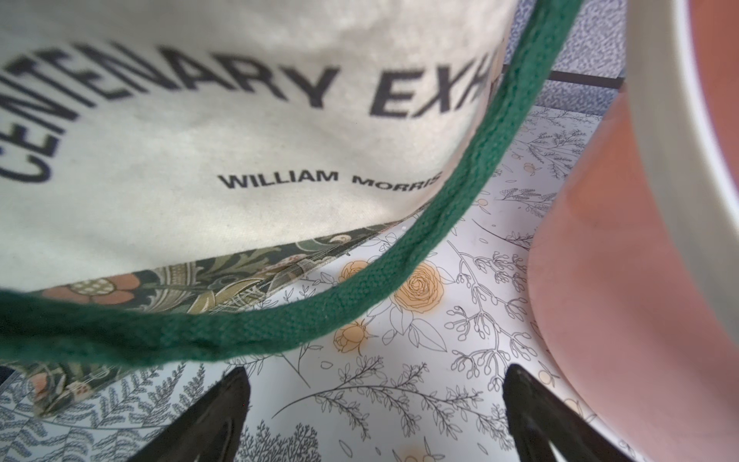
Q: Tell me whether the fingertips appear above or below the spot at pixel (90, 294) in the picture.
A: below
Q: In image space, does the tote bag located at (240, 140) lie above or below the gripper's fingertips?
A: above
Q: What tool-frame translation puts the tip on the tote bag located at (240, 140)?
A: left: 0.036 meters, up: 0.077 meters, forward: 0.010 meters
